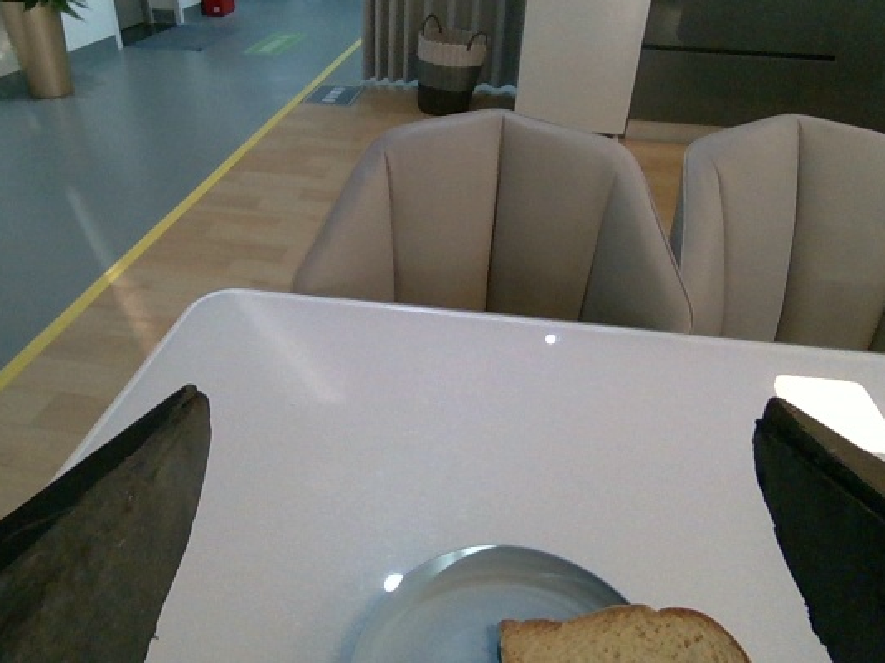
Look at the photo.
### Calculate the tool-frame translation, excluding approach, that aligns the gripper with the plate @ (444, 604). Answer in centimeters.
right by 0.9 centimeters / down by 33.7 centimeters

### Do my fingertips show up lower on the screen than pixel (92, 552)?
no

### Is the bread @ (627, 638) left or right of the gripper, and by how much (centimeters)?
right by 11.3 centimeters

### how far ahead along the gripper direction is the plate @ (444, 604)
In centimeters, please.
about 19.0 centimeters

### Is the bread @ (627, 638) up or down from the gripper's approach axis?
down

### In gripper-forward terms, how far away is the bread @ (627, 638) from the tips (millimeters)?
about 148 millimeters

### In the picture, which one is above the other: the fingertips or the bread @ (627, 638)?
the fingertips

